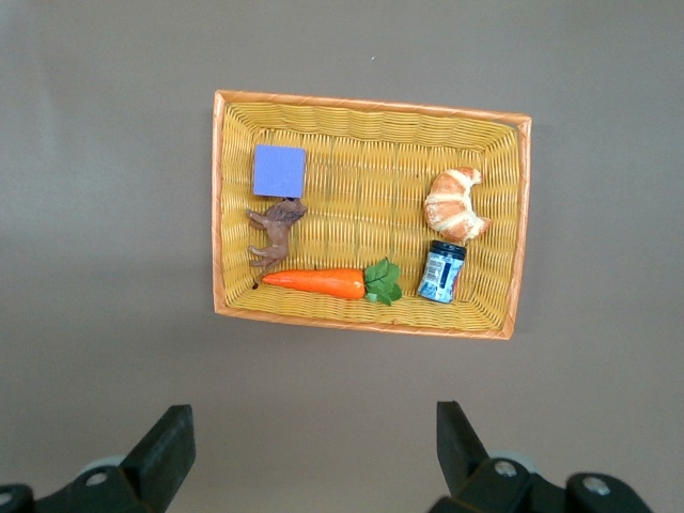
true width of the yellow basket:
39.3 cm
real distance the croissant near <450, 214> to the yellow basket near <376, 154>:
13.1 cm
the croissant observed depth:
53.1 cm
